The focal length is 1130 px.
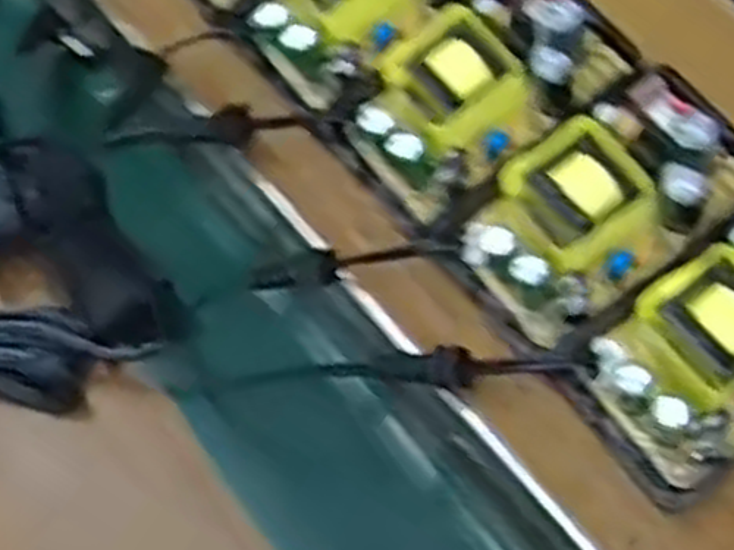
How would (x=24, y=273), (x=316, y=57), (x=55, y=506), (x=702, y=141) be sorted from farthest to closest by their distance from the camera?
(x=24, y=273), (x=55, y=506), (x=316, y=57), (x=702, y=141)

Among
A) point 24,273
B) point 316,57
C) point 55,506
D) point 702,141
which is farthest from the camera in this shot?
point 24,273

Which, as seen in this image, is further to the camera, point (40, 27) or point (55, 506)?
point (40, 27)

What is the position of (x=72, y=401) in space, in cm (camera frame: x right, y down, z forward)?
(-8.2, 3.5, 31.9)

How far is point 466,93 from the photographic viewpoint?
262mm

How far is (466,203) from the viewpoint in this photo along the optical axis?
0.875ft

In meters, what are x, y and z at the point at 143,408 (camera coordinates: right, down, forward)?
(-0.065, 0.039, 0.328)

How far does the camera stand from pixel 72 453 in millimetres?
319

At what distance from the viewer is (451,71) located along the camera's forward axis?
26.5cm

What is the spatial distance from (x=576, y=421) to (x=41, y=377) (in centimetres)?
15.0

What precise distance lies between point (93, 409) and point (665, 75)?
7.15 inches

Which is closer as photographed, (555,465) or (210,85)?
(555,465)

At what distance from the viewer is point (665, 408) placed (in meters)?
0.23

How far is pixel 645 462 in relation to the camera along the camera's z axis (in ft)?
0.79

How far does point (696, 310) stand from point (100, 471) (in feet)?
0.56

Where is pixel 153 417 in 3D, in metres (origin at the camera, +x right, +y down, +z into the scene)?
(-0.061, 0.041, 0.327)

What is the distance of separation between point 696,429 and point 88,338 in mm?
169

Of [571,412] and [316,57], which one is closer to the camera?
[571,412]

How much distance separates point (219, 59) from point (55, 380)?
0.328 feet

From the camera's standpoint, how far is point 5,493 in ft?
1.02

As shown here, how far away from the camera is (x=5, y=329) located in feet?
1.04

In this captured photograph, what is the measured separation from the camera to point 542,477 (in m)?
0.26

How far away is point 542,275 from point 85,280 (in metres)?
0.14
